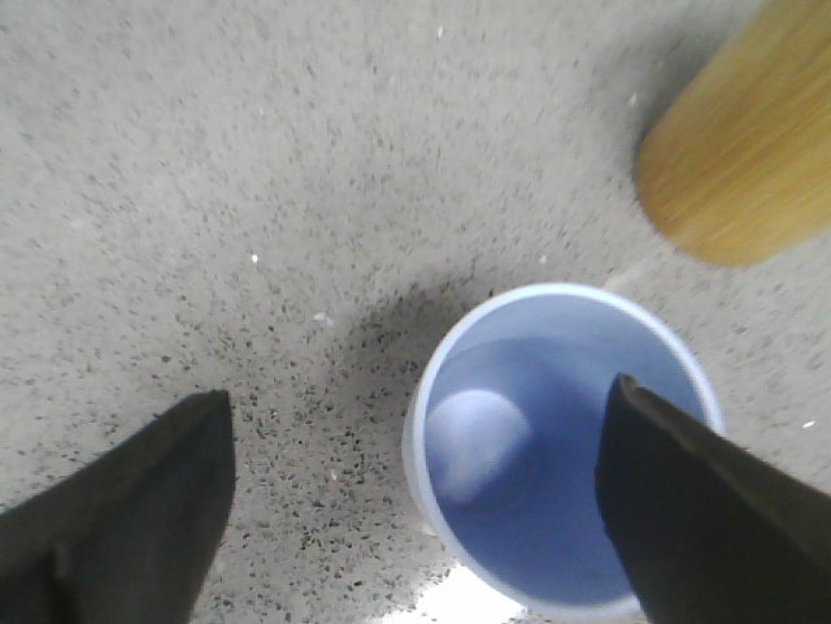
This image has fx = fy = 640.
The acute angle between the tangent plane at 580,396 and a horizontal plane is 85°.
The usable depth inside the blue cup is 0.106 meters.
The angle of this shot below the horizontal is 75°.
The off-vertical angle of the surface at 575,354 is 5°.
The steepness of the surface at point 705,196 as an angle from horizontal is 87°.
